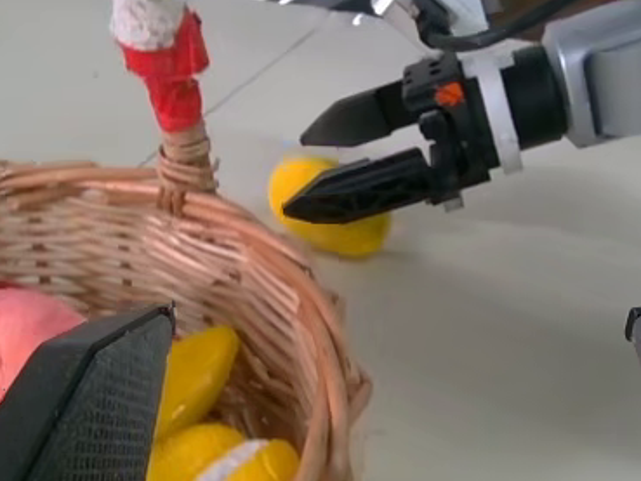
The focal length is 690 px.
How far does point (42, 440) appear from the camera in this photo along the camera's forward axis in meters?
0.064

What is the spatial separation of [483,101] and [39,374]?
0.270m

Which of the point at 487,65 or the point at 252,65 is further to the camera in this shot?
the point at 252,65

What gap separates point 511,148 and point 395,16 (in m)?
0.081

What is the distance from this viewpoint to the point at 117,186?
0.776ft

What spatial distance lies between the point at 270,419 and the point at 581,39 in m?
0.216

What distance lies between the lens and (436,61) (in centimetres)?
32.9

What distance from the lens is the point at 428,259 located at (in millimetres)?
371

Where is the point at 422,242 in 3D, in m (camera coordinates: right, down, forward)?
(0.058, 0.001, 0.383)

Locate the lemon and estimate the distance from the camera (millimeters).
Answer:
(360, 237), 361 millimeters

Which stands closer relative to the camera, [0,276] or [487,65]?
[0,276]

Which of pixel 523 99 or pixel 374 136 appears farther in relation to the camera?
pixel 374 136

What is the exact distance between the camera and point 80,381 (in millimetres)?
72

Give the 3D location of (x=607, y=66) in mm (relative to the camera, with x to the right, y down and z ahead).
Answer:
(126, -77, 302)

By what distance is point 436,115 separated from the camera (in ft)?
1.028

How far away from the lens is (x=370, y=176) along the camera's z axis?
1.076 feet

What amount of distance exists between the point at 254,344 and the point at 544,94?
0.578ft

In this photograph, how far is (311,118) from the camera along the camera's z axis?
512 mm
